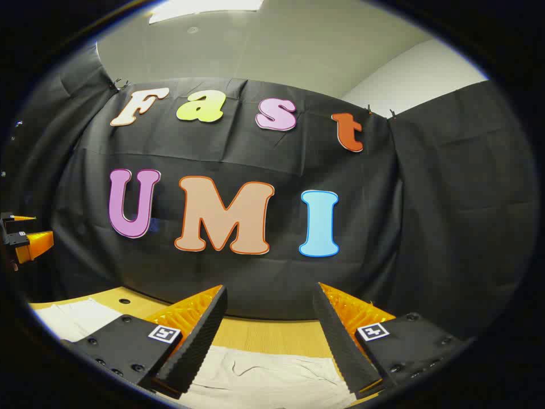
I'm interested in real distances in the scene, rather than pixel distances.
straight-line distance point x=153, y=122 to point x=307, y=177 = 73.2cm
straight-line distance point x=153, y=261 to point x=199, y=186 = 39.0cm
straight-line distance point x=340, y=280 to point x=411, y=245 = 43.9cm
